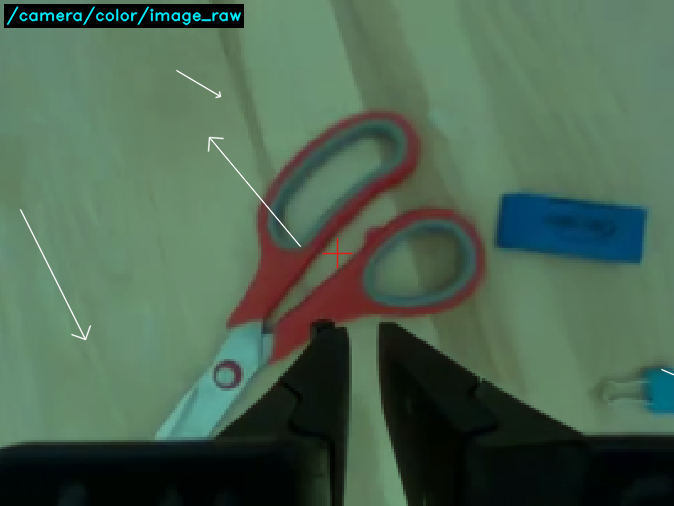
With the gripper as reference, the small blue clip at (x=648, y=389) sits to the right.
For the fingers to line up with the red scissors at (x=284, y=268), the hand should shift 2.3 cm to the left.
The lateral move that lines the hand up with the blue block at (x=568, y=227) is 8.2 cm to the right.
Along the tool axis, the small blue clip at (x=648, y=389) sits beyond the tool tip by 4.4 cm.
